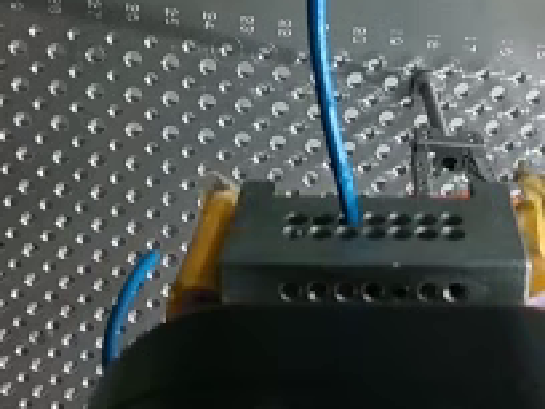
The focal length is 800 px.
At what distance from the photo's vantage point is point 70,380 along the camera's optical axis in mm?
553

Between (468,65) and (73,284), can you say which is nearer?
(468,65)

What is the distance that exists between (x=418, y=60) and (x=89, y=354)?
0.285 m

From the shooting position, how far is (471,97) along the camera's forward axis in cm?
45.2

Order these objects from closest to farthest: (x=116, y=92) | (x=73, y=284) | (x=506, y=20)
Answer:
(x=506, y=20)
(x=116, y=92)
(x=73, y=284)

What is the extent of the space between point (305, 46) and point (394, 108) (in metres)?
0.061

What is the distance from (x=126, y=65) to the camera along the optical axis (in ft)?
1.534

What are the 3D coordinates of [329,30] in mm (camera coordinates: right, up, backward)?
(32, 97, -447)

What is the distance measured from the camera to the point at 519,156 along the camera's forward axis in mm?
462

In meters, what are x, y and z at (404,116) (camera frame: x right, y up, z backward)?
(0.076, 0.051, -0.460)

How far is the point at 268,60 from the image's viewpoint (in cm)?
45.8

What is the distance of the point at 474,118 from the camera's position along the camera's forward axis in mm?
457

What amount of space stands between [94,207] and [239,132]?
10.1cm

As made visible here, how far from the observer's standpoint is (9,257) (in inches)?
20.56

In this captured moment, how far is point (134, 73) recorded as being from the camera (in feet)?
1.538

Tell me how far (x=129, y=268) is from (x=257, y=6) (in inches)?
7.18

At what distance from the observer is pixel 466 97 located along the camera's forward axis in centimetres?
45.2

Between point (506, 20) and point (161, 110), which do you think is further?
point (161, 110)

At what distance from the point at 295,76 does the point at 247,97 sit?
31mm

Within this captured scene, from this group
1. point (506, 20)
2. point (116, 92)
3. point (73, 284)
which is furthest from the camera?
point (73, 284)

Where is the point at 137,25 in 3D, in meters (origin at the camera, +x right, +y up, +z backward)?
(-0.074, 0.100, -0.459)

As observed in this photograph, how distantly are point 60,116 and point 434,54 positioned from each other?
21.8 cm
